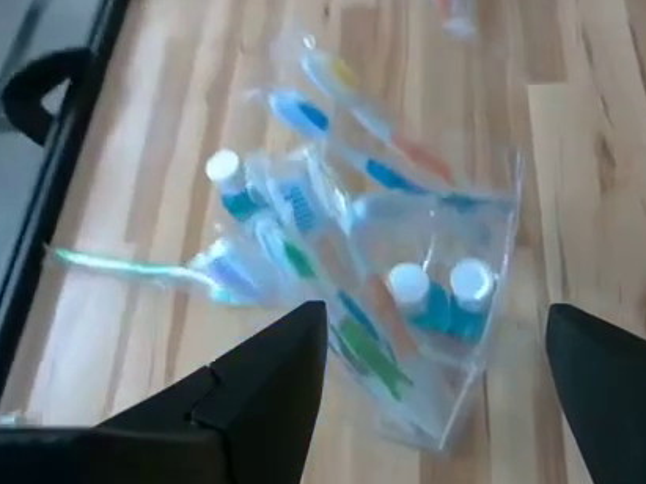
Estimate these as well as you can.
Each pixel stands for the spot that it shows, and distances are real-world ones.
Operator: Measure how far the point at (110, 198) and the point at (33, 82) are from each other. Use a full sentence.
Robot: distance from the point at (110, 198) to the point at (33, 82) is roughly 5.8 inches
Operator: distance the point at (32, 21) and the point at (513, 277)
Use a full sentence.
Robot: The direct distance between the point at (32, 21) and the point at (513, 277) works out to 96.0 inches.
Operator: Determine whether the point at (560, 139) or the point at (32, 21) is closer to the camera. Use a full sentence.
Robot: Depth-wise, of the point at (560, 139) and the point at (32, 21), the nearer is the point at (560, 139).
